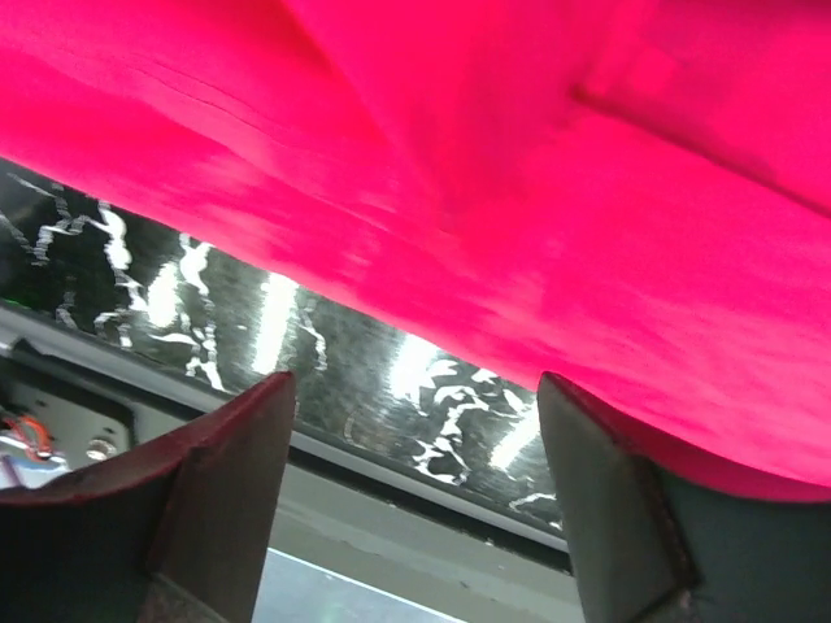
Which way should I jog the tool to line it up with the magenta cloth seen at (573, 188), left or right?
right
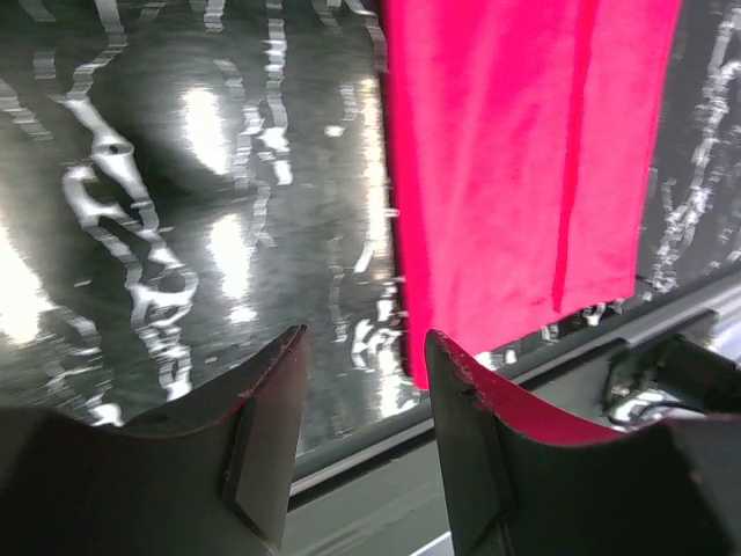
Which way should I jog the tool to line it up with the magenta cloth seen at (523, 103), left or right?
right
